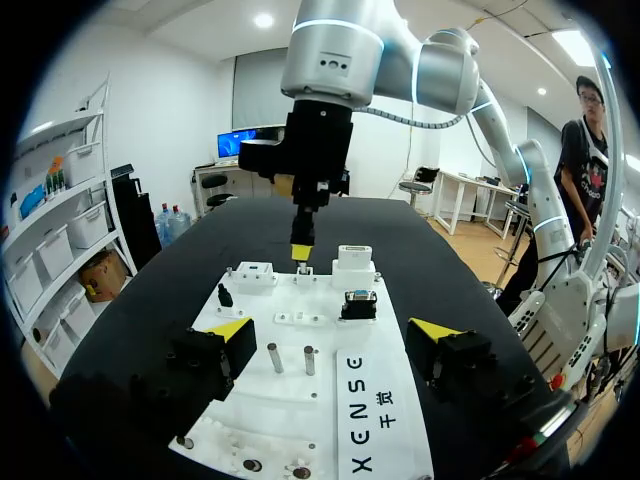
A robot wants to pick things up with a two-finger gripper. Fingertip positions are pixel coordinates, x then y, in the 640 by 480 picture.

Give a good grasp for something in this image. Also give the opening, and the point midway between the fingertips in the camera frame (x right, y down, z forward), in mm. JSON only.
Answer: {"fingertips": [[321, 318], [389, 308]], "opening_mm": 83, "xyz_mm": [31, 80, 233]}

